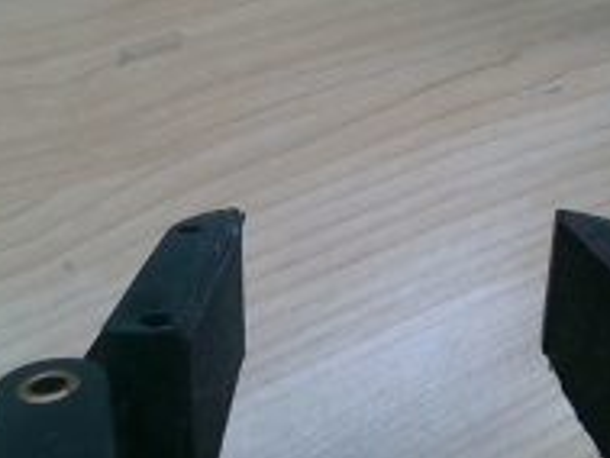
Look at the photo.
Operator: Find the distance between the point at (79, 172) and the point at (566, 366). (Unit: m)
Robot: 0.139 metres
Operator: Say how much deeper the point at (153, 108) sits than the point at (266, 385). (Unit: m)
Robot: 0.063 metres
Operator: Which is further into the scene, the point at (350, 278) or the point at (566, 366)?
Robot: the point at (350, 278)
Operator: what is distance between the point at (572, 220) and the point at (182, 362)
(Unit: m)
Robot: 0.057 metres
Operator: Tell me how far it is between the point at (350, 278) and the point at (153, 108). (Unit: m)
Robot: 0.085 metres
Operator: What's the distance to the point at (79, 172) from the camera position? (Unit: m)
Robot: 0.190 metres
